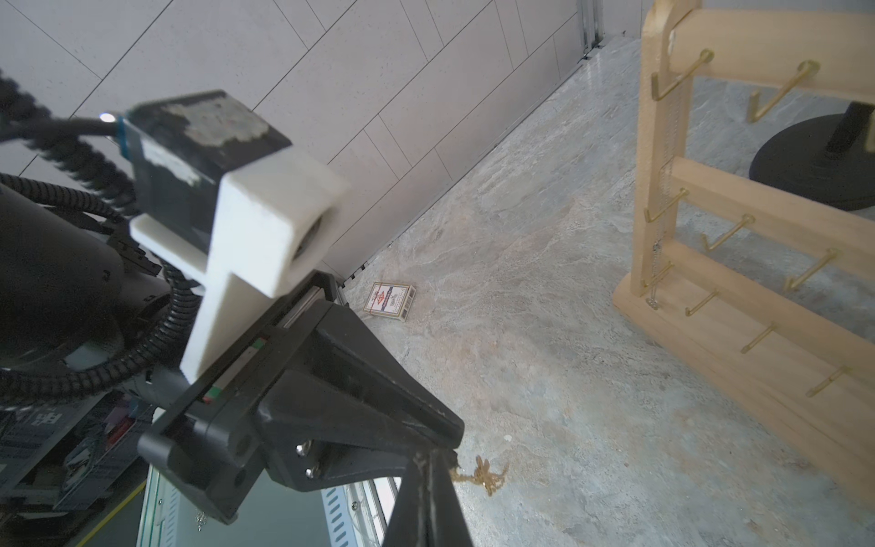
Does the width of the small card box at pixel <389, 301> exceed 0.033 metres?
Yes.
Tell me which of the jewelry display stand at pixel <757, 213> and the small card box at pixel <389, 301> is more distant from the lens.
The small card box.
Work out how far the small card box at pixel <389, 301> is from the jewelry display stand at pixel <757, 213>.
About 0.461 metres.
